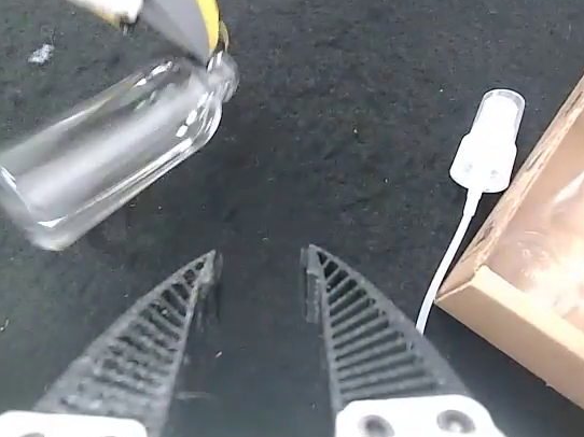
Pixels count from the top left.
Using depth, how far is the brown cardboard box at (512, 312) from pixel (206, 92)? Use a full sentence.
Taking depth into account, the brown cardboard box at (512, 312) and pixel (206, 92) are 12.9 cm apart.
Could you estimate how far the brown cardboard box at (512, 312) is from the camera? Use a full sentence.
The photo places the brown cardboard box at (512, 312) at a depth of 15.2 cm.
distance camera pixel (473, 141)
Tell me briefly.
Pixel (473, 141) sits 21.1 cm from the camera.
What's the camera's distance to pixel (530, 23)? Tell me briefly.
The distance between the lens and pixel (530, 23) is 23.8 cm.
